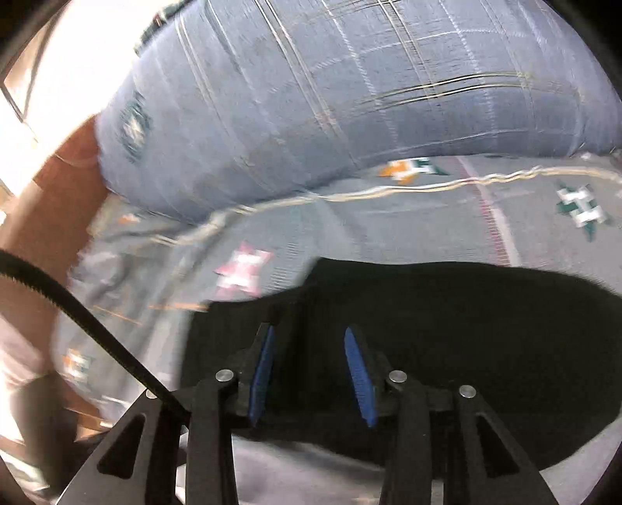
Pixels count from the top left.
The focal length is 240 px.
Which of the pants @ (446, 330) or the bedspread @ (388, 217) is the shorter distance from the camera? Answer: pants
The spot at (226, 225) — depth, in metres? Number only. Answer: 0.411
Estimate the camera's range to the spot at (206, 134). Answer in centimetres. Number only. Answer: 35.4
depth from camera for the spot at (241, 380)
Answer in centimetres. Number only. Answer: 7.9
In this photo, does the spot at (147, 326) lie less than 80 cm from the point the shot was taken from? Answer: yes
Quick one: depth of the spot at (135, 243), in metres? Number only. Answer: 0.454
